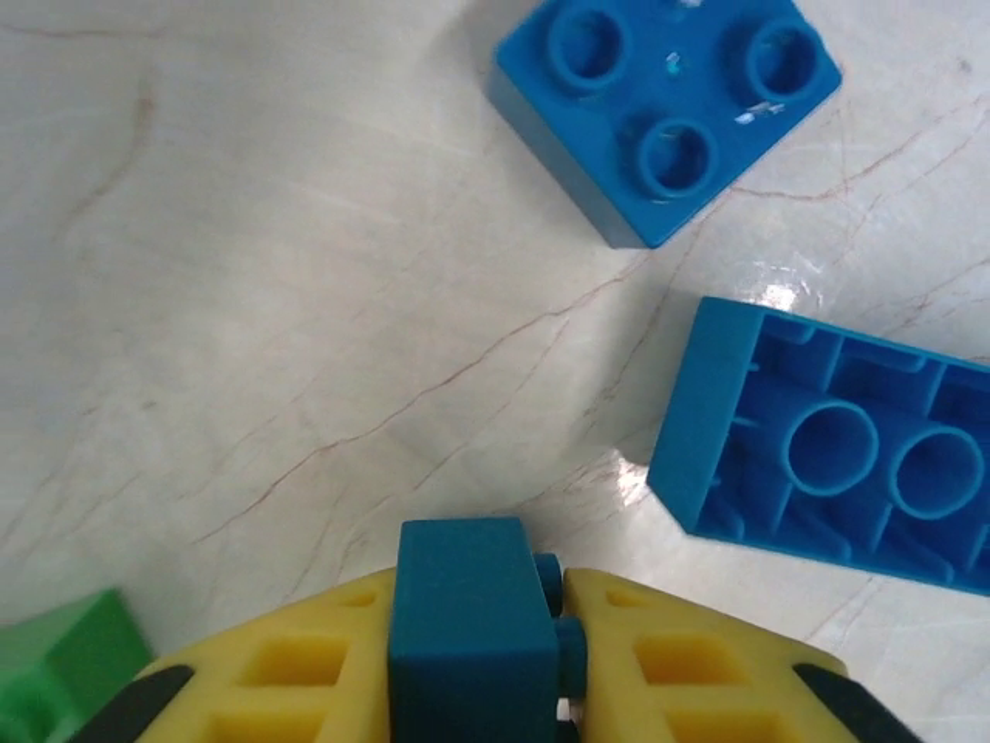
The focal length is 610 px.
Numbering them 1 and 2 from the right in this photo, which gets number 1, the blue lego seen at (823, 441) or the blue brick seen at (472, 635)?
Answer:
the blue lego
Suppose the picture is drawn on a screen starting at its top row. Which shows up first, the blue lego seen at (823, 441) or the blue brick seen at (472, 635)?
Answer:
the blue lego
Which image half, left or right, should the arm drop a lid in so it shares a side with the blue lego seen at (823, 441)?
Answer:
right
